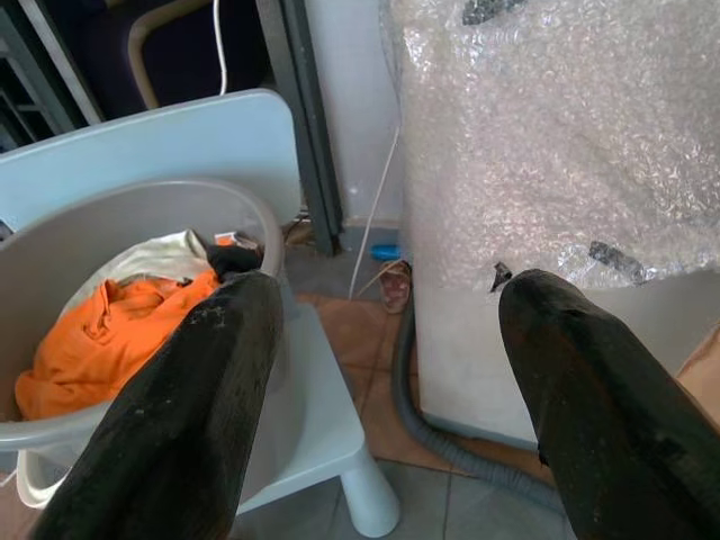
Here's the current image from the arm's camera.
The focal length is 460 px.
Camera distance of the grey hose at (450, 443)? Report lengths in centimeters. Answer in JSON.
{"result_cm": 86.3}
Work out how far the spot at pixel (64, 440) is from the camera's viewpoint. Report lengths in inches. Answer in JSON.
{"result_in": 12.5}
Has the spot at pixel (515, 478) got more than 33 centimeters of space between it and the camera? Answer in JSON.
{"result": true}
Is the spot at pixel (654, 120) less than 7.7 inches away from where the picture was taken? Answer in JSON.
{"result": false}
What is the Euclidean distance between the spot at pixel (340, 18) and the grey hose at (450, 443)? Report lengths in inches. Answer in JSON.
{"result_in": 33.9}
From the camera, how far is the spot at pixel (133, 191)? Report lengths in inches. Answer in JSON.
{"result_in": 21.5}
